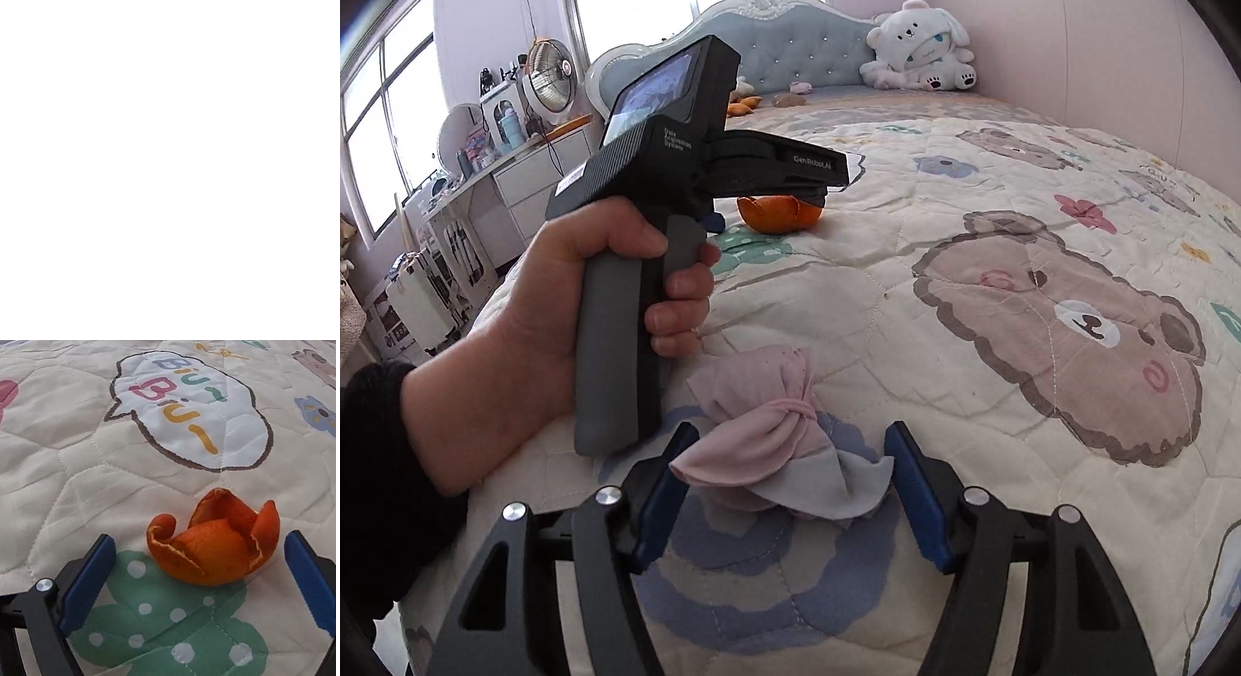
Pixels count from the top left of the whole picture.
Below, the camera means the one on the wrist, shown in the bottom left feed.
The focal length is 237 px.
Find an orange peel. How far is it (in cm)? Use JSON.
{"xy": [215, 548], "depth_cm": 10.2}
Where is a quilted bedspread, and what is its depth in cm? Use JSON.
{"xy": [7, 488], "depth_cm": 10.7}
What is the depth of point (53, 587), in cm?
6.5
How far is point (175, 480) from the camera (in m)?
0.146
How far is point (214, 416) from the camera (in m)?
0.198
